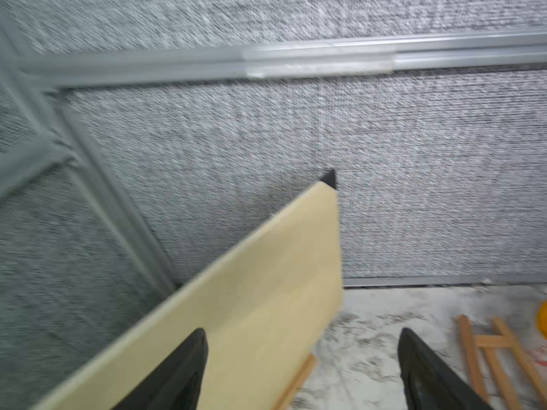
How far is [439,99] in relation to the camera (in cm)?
32.7

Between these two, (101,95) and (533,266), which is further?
(533,266)

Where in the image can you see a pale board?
(265, 284)

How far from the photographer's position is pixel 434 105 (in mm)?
332

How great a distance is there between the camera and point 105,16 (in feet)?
0.976

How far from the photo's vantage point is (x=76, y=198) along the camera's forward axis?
0.442 metres

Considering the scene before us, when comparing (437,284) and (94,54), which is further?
(437,284)

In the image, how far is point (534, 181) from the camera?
1.267 ft

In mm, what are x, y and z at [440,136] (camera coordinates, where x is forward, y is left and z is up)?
(359, -282, 108)

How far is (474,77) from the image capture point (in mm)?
302

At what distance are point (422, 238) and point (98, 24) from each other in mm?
650

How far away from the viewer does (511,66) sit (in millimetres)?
286

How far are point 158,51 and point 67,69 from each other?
12.6 cm

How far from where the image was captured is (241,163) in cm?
42.2

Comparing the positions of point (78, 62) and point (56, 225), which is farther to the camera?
point (56, 225)

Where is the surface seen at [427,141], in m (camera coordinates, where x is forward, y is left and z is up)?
(0.367, -0.265, 0.102)

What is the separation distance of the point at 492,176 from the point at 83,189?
29.88 inches

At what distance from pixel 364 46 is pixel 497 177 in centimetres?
35.6
